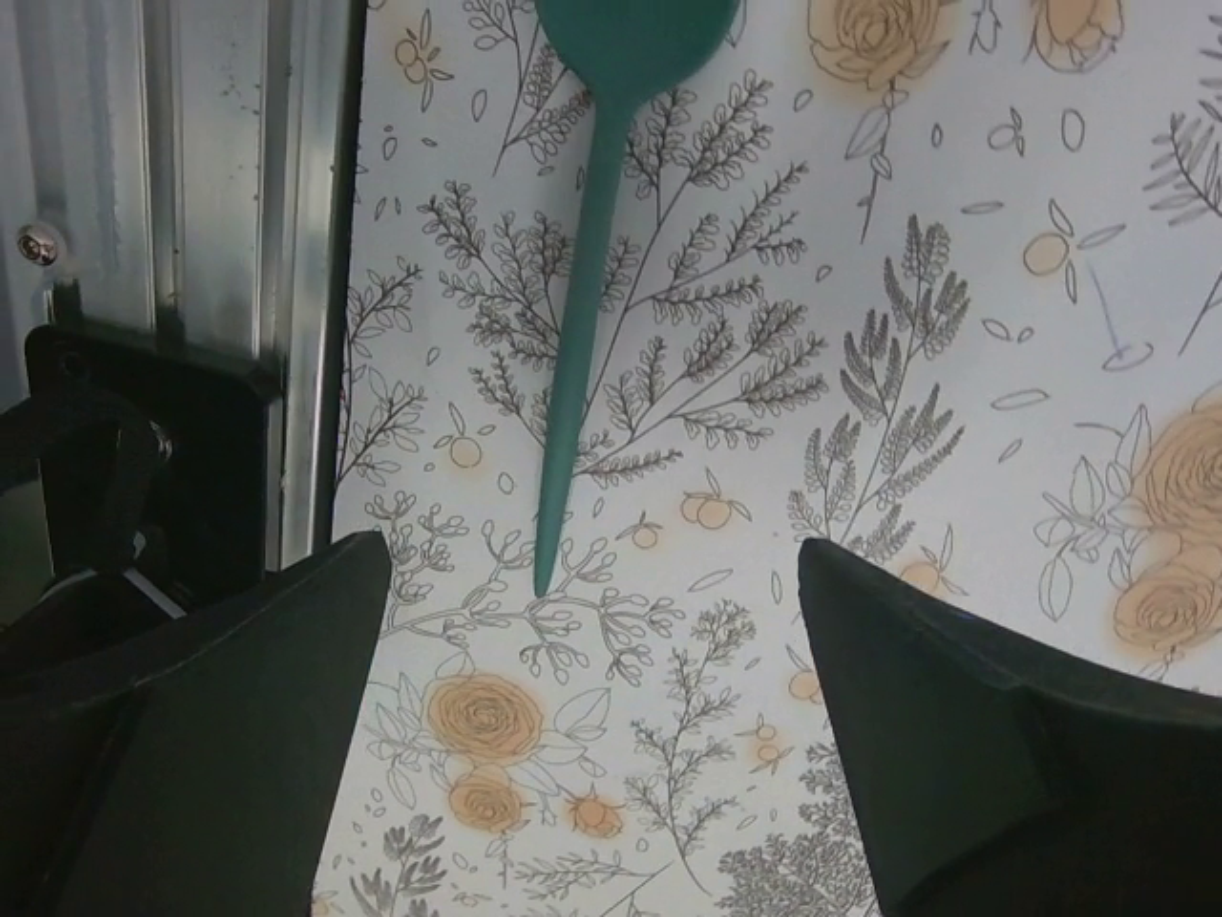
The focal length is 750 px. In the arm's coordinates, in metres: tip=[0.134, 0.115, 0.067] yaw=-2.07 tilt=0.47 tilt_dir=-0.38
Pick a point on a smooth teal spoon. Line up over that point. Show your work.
Smooth teal spoon: at (631, 48)
Going straight down, the gripper lands at: (604, 451)
Gap right in the picture ≈ 0.006 m
Gap up in the picture ≈ 0.093 m
Picture right, in the arm's axes = (cos(yaw), sin(yaw)) = (cos(-2.07), sin(-2.07)) = (-0.479, -0.878)
Picture up, in the arm's axes = (-sin(yaw), cos(yaw)) = (0.878, -0.479)
Move = gap right · picture right + gap up · picture up = 0.006 · (-0.479, -0.878) + 0.093 · (0.878, -0.479) = (0.079, -0.050) m
Goal = tip + move = (0.134, 0.115) + (0.079, -0.050) = (0.213, 0.065) m
Distance to move = √(0.079² + (-0.050)²) = 0.093 m
Lined up to begin with (within 0.02 m)? 0.093 ≥ 0.02, so no
